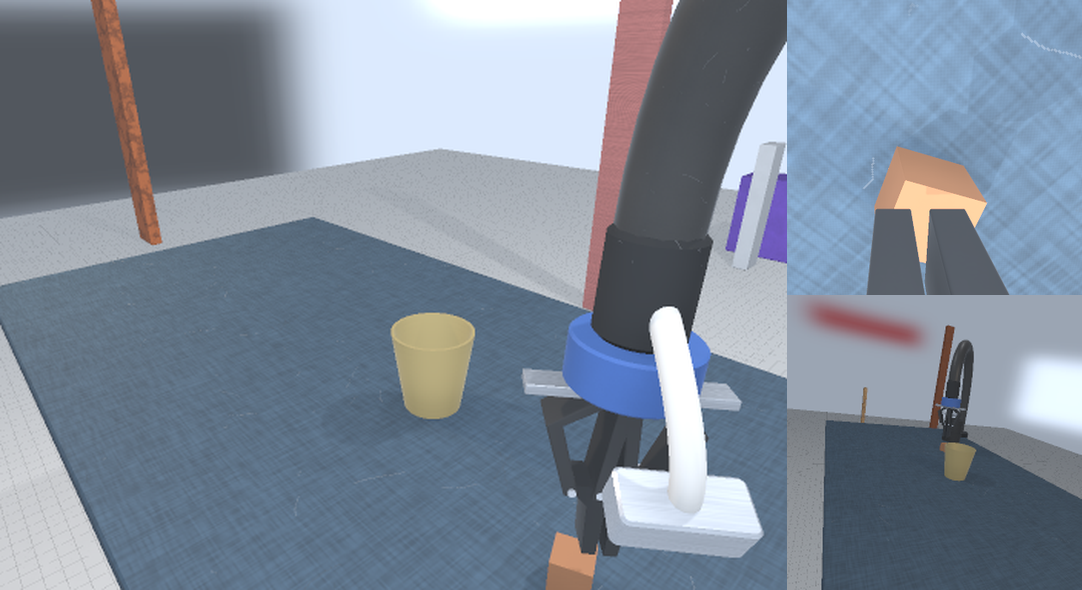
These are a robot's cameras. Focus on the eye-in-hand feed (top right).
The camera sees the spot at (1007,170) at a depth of 5 inches.
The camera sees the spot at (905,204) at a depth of 4 inches.
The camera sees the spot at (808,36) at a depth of 4 inches.
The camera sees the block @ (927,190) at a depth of 4 inches.
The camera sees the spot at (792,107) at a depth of 4 inches.
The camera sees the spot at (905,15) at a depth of 4 inches.
